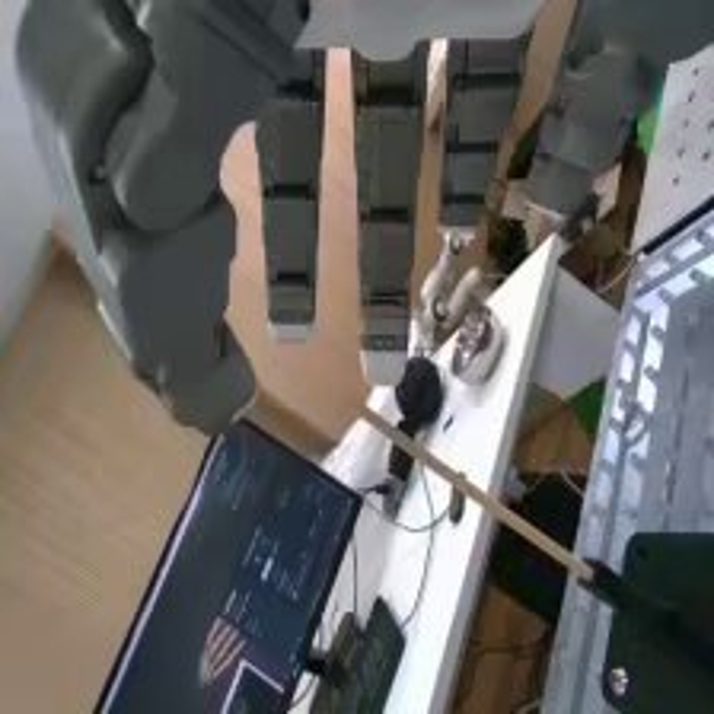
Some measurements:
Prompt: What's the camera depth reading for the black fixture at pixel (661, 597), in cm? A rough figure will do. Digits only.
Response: 21

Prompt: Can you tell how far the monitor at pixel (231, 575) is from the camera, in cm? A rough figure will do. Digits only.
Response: 85

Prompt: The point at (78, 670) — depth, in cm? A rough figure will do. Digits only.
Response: 218

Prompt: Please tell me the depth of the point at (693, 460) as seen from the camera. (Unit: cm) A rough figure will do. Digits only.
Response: 25

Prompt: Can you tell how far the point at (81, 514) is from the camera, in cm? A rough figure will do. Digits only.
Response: 234

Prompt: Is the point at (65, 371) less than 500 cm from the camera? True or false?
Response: true

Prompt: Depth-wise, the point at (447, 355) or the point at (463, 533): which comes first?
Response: point at (463, 533)

